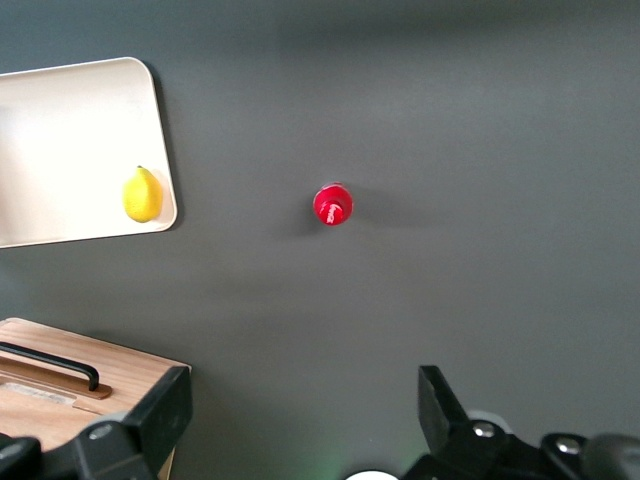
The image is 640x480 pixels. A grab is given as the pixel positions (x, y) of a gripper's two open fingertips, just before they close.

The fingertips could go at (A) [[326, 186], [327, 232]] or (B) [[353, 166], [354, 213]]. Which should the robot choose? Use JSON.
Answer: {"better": "A", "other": "slips"}

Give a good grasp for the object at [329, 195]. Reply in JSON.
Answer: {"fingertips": [[327, 237], [336, 181]]}

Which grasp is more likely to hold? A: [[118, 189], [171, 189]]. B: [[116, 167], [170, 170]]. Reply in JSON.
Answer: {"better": "A", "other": "slips"}

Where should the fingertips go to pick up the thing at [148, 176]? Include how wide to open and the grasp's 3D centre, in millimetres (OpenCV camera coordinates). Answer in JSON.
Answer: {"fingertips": [[120, 203], [170, 187]], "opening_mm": 89, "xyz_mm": [-288, -73, 617]}

